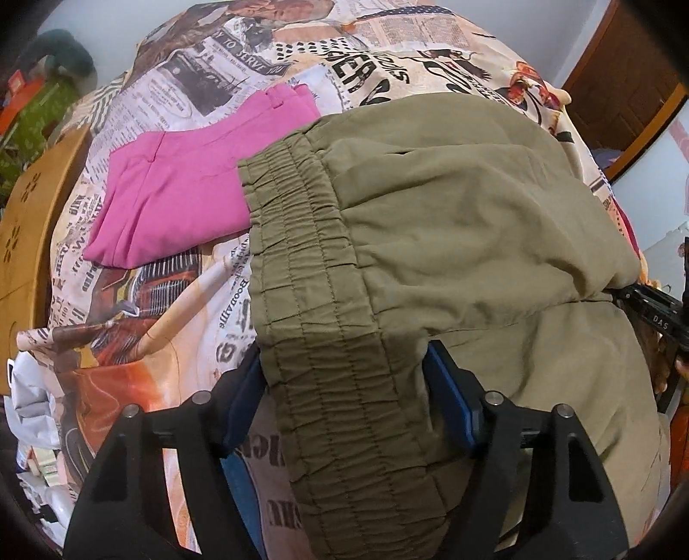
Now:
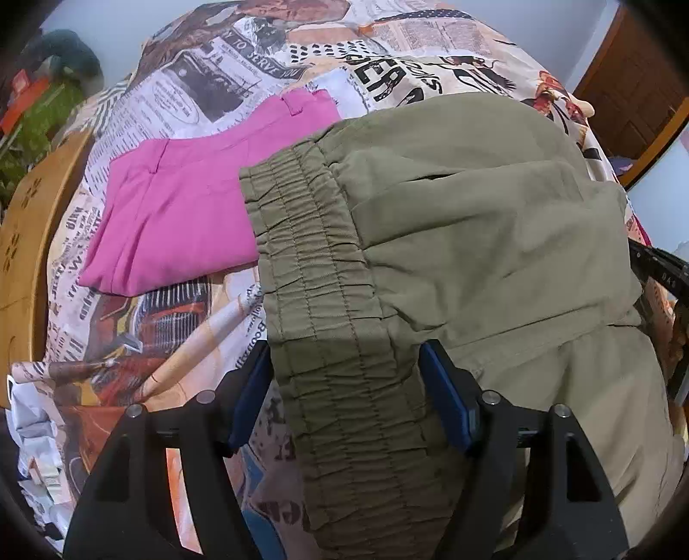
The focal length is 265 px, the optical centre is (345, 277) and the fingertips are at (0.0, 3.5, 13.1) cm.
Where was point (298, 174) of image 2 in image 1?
[288, 160]
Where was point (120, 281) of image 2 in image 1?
[121, 255]
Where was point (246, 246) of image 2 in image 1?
[233, 218]
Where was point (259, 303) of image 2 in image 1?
[241, 264]
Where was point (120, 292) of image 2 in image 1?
[120, 265]
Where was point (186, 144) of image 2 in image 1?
[180, 136]
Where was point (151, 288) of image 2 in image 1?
[148, 261]
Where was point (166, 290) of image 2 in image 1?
[162, 262]
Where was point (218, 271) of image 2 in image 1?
[208, 241]
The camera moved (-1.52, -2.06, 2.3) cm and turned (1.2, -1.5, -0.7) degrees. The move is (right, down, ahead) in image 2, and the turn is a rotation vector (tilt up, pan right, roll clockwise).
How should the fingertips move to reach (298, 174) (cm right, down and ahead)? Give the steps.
Same point in image 1: (288, 160)
Lens distortion: too large to triangulate
Depth by eye: about 13.1 cm
Right of the camera: about -2.5 cm
Down from the camera: about -5.4 cm
From the fingertips = (right, down, depth) - fingertips = (-2.5, -5.4, 13.1) - (0.0, 3.5, 13.1) = (-2.5, -8.9, 0.0) cm
Between the fingers? no
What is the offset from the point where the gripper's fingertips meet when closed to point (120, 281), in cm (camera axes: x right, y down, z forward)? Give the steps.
Same point in image 1: (121, 255)
Lens distortion: too large to triangulate
Depth by eye: about 14.8 cm
Right of the camera: about -17.2 cm
Down from the camera: about 0.2 cm
From the fingertips = (right, down, depth) - fingertips = (-17.2, 0.2, 14.8) - (0.0, 3.5, 13.1) = (-17.2, -3.3, 1.7) cm
Between the fingers? no
